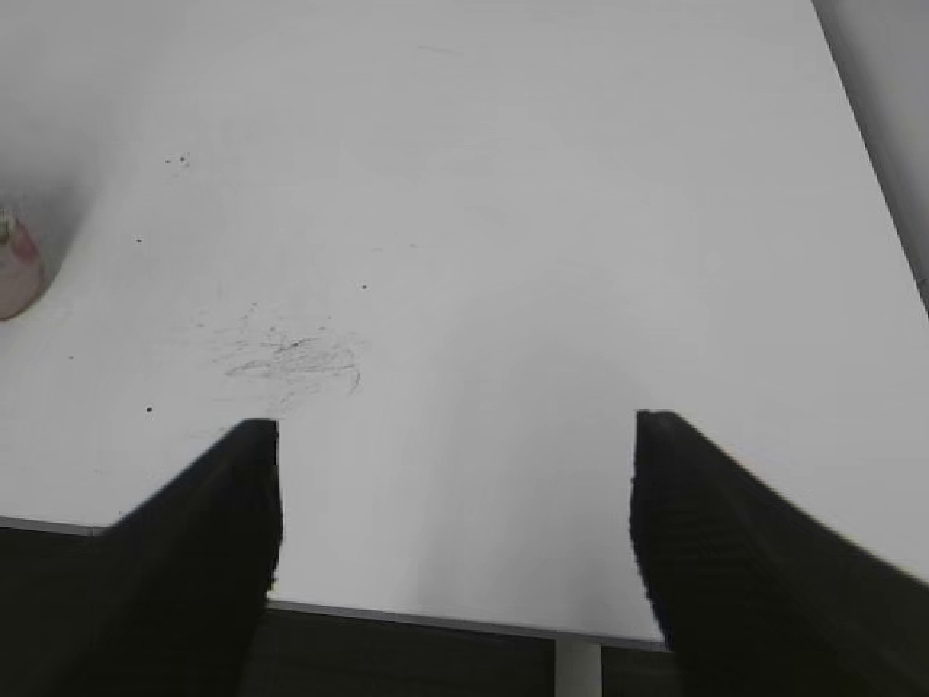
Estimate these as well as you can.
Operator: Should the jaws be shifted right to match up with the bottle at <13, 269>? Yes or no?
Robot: no
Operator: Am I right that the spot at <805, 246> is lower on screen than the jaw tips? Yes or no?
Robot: no
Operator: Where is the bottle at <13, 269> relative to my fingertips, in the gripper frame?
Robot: left: 244 mm, down: 66 mm, forward: 284 mm
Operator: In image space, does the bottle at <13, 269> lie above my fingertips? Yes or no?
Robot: yes
